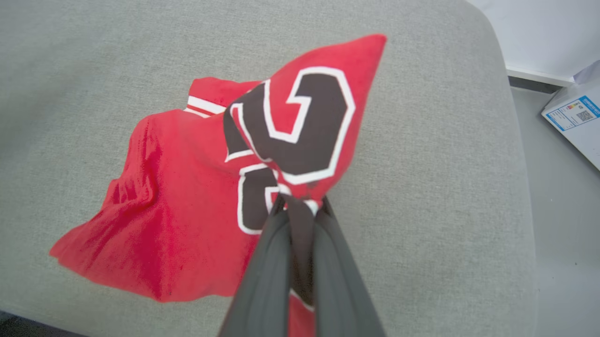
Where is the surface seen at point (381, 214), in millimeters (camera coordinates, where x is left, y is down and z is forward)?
(-78, 46, 217)

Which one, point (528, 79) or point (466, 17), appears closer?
point (466, 17)

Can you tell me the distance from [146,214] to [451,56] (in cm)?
38.3

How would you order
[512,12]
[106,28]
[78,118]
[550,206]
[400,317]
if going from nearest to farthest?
[400,317]
[78,118]
[106,28]
[512,12]
[550,206]

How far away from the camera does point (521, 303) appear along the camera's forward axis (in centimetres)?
20.3

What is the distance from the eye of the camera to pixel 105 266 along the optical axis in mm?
188

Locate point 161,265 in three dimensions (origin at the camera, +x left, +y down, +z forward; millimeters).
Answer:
(116, 84, 191)

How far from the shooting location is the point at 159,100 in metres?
0.235

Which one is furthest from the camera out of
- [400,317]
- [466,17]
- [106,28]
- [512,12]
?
[512,12]

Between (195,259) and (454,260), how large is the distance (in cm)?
23.5

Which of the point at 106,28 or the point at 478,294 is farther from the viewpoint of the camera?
the point at 106,28

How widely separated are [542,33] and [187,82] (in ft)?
2.651

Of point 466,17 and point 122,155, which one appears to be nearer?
point 122,155

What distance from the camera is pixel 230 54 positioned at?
25.8 centimetres

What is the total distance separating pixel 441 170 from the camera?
23.4 centimetres

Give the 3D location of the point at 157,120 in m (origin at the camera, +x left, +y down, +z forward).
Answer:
(0.134, -0.044, 0.214)

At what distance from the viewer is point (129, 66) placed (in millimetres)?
248

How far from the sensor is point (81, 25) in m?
0.270

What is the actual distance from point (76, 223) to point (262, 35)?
27.4 centimetres

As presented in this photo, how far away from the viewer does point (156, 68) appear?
24.8 cm

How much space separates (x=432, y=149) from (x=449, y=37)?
175 mm

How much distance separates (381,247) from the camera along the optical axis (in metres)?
0.209

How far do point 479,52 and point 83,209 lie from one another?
494 mm
